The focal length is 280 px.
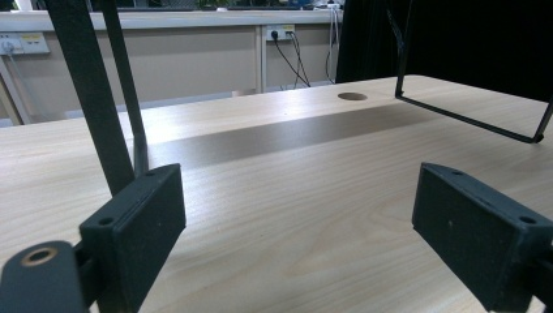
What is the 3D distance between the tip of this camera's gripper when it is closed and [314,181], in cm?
16.4

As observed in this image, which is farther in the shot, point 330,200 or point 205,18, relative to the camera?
point 205,18

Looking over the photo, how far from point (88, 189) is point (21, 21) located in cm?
121.6

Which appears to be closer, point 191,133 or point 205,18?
point 191,133

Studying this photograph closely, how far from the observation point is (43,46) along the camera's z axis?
1.113m

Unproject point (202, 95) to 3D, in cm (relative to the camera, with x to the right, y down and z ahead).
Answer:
(-36.0, -30.2, 141.1)

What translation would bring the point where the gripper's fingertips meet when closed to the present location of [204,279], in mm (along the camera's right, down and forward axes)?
(-54, 69, 61)

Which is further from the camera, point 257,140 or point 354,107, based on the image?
point 354,107

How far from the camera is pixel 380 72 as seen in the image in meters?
1.239

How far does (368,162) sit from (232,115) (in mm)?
221

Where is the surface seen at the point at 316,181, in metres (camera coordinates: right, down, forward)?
(0.040, 0.025, 0.273)

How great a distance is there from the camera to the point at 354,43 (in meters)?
1.299

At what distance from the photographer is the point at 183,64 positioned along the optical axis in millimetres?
1310

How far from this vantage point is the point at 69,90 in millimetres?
1203

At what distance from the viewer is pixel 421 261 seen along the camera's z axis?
18.5 cm

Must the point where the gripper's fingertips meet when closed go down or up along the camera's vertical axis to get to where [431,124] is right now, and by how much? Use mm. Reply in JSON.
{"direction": "up", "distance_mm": 53}

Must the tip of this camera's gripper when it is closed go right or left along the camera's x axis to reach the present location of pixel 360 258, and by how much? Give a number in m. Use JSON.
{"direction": "right", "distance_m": 0.046}

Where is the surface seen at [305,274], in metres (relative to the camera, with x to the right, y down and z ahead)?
(0.019, 0.074, 0.176)

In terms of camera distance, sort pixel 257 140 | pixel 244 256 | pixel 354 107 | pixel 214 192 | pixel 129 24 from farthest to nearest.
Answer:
pixel 129 24 → pixel 354 107 → pixel 257 140 → pixel 214 192 → pixel 244 256

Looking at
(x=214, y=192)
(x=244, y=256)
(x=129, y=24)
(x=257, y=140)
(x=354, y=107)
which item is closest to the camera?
(x=244, y=256)

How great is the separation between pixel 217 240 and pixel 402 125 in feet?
1.025

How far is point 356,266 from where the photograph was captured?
18.2cm

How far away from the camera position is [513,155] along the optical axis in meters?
0.321

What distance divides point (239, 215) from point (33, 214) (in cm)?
17.5

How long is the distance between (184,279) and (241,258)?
0.124 ft

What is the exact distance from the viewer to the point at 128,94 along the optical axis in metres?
0.342

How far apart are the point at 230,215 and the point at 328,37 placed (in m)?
1.496
